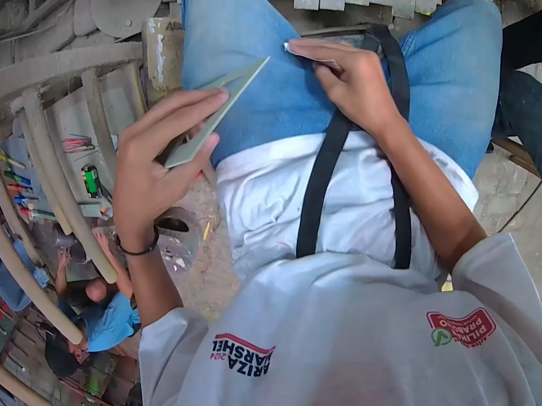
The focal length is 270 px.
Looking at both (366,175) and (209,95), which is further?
(366,175)

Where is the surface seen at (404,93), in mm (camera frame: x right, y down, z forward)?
(158, -136, 277)

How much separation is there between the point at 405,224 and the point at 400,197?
0.102ft

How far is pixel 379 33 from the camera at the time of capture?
32.5 cm

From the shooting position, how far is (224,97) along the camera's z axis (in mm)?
204

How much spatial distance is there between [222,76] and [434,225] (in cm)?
29.0

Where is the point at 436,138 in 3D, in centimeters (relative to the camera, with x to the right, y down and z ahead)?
(19.6, -8.0, 27.2)

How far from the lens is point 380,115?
24.1 cm

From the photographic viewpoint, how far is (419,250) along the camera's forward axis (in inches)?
10.77

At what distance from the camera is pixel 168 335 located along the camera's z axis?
0.904 feet

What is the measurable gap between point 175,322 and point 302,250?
176 mm

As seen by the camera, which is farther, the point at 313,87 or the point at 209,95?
the point at 313,87

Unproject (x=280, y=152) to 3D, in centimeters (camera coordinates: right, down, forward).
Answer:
(1.0, -5.6, 29.4)

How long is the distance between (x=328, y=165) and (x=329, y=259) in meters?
0.099

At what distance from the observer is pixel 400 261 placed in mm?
269

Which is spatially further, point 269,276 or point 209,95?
point 269,276

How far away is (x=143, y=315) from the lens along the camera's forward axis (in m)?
0.285

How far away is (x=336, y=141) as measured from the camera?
28.5 cm

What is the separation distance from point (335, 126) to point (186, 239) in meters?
0.915

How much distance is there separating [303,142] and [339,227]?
0.102 metres

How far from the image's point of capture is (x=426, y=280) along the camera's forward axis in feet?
0.885
